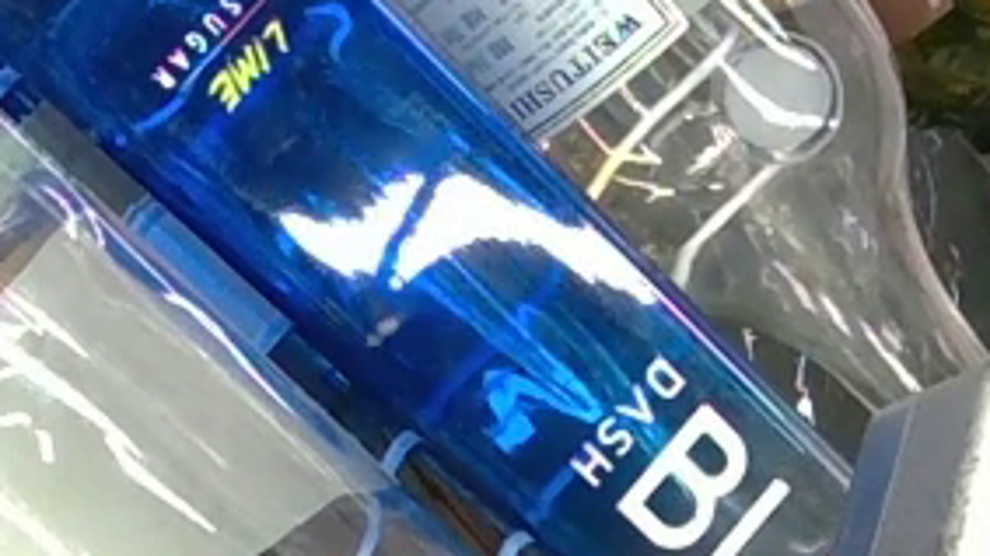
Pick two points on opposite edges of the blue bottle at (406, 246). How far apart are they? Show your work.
Actual size ≈ 5.8 cm
Edges: (309, 342), (518, 136)
Size in pixels = √((518 - 309)² + (342 - 136)²) = 293 px
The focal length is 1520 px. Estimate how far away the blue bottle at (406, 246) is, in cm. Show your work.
Distance = focal length × actual size / size in pixels = 1520 × 5.8 / 293 = 30.1 cm
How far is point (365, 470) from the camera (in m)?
0.307
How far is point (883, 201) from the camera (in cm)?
35.6
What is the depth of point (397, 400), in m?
0.302
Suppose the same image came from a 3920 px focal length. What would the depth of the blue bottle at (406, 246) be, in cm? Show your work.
Distance = focal length × actual size / size in pixels = 3920 × 5.8 / 293 = 77.6 cm
